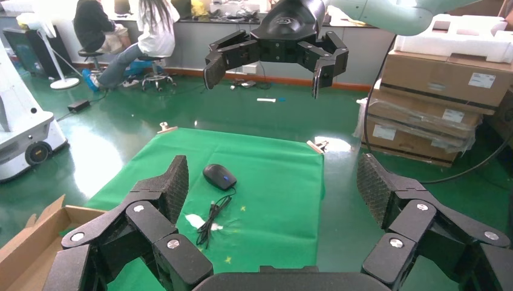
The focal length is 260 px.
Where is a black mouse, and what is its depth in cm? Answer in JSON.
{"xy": [219, 176], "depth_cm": 71.7}
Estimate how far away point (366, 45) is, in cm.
265.3
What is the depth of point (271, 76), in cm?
312.9
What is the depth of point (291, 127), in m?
2.35
